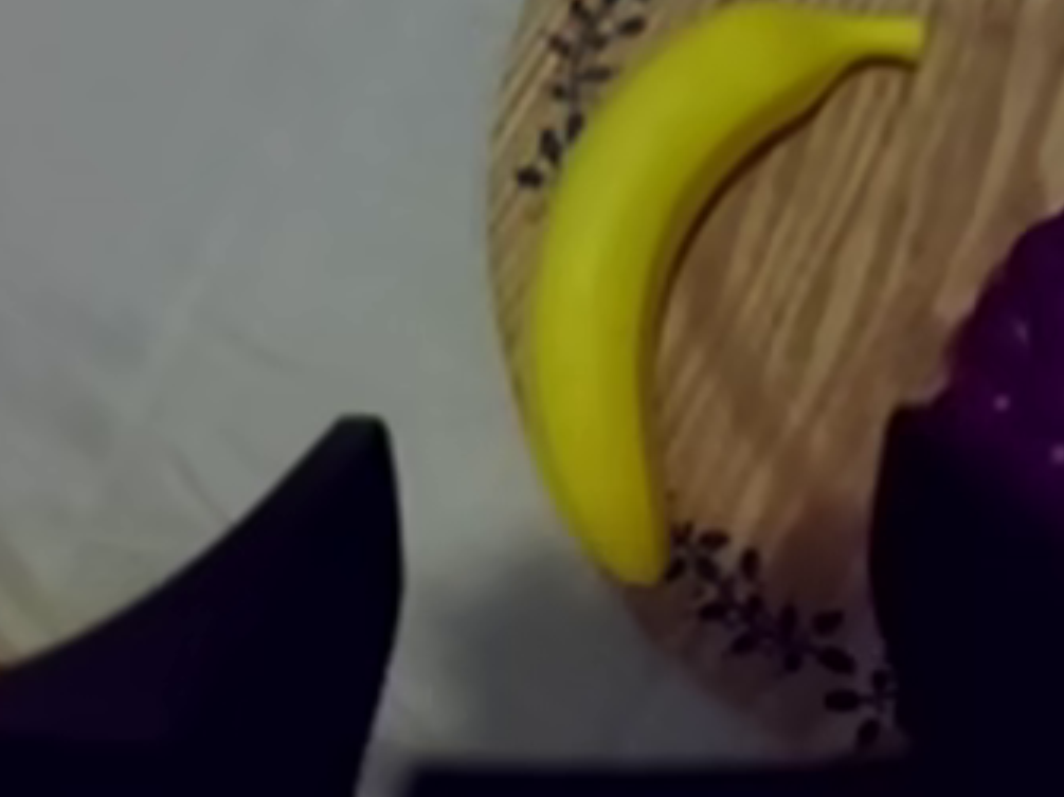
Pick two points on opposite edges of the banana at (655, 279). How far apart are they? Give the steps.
Actual size ~ 13.4 cm
Edge pixels: (549, 493), (793, 5)
Apparent size = sqrt((793 - 549)**2 + (493 - 5)**2) = 546 px
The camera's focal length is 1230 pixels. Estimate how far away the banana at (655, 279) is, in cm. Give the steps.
Distance = focal length * actual size / apparent size = 1230 * 13.4 / 546 = 30.2 cm
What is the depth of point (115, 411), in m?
0.373
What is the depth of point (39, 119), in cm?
40.3
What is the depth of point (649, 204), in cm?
29.0
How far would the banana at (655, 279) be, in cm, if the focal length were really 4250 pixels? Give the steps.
Distance = focal length * actual size / apparent size = 4250 * 13.4 / 546 = 104.3 cm
